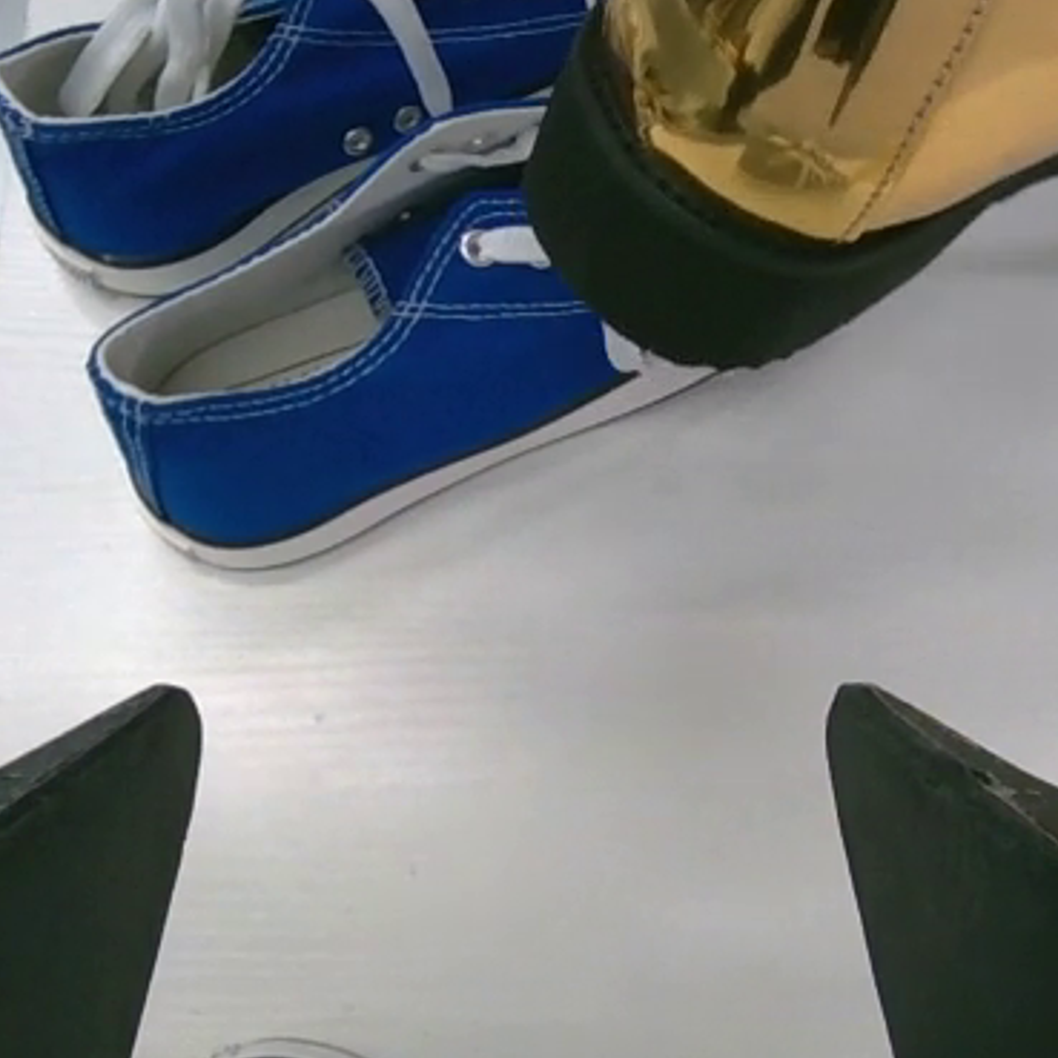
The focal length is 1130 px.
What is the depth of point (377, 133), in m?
0.319
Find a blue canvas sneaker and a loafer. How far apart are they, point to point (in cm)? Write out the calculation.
Blue canvas sneaker: at (402, 348), depth ≈ 28.6 cm
Loafer: at (830, 64), depth ≈ 16.9 cm
Difference in the image plane ≈ 8.1 cm
Depth difference = 28.6 - 16.9 = 11.7 cm
Total distance = √(difference in the image plane² + depth difference²) = √(8.1² + 11.7²) = 14.2 cm
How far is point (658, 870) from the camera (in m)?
0.311
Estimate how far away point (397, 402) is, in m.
0.289
